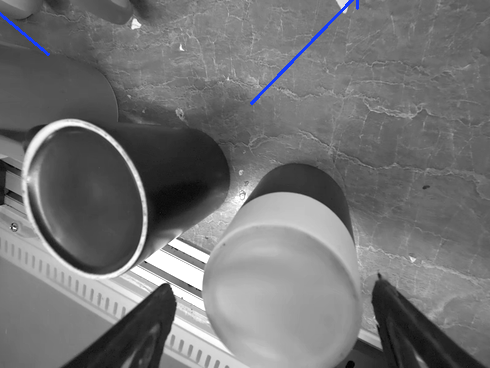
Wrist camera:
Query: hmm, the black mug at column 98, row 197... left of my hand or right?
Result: left
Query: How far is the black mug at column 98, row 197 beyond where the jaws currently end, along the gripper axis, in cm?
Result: 3.1
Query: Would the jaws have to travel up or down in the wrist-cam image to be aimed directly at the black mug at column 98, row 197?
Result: up
